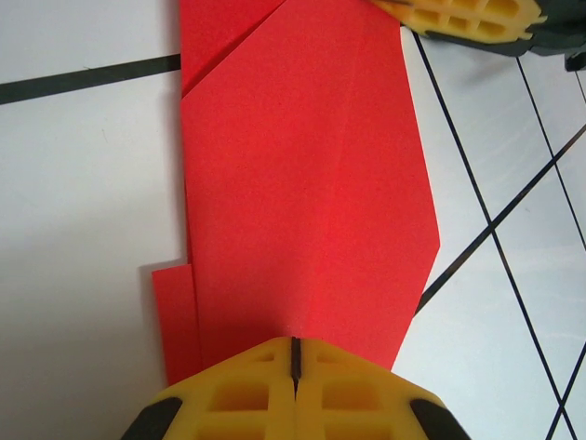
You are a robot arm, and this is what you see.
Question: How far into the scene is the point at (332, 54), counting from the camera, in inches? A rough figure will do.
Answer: I'd say 5 in.

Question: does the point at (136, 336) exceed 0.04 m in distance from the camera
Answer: yes

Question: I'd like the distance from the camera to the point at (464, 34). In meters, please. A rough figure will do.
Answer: Somewhere near 0.15 m.

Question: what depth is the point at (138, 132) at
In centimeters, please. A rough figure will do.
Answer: Looks like 9 cm.

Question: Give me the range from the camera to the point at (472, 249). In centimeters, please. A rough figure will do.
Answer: The point at (472, 249) sits about 16 cm away.

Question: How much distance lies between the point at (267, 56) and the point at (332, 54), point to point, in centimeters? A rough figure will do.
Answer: It comes to 3 cm.

